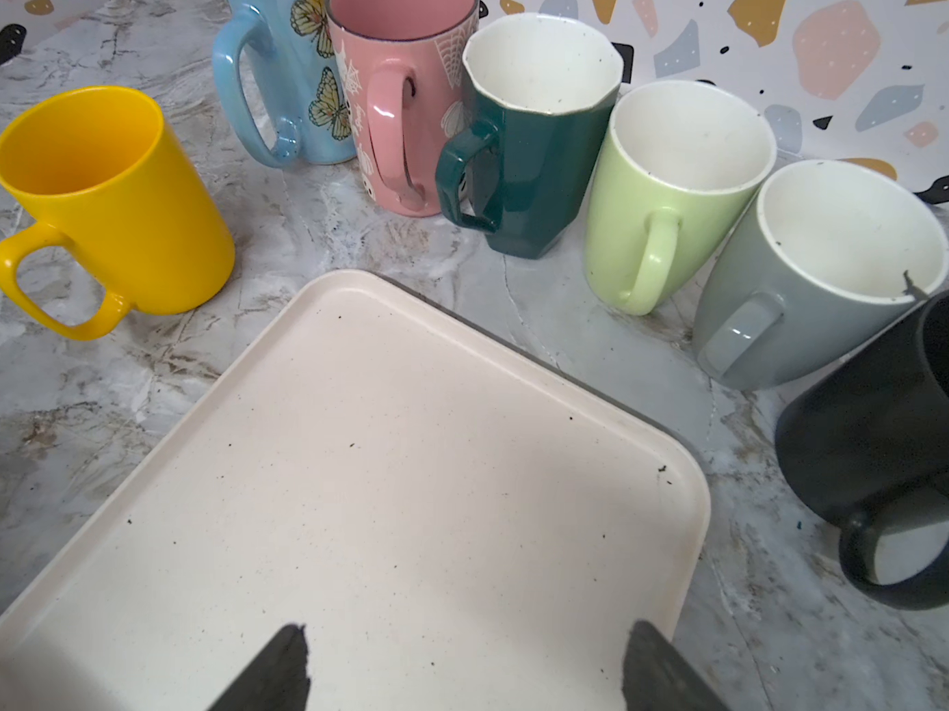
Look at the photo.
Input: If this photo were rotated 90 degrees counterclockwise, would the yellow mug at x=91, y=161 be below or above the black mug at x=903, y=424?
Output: below
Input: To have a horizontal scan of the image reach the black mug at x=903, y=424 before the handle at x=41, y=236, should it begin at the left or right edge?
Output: right
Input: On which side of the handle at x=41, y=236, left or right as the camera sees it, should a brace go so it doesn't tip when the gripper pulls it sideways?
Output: right
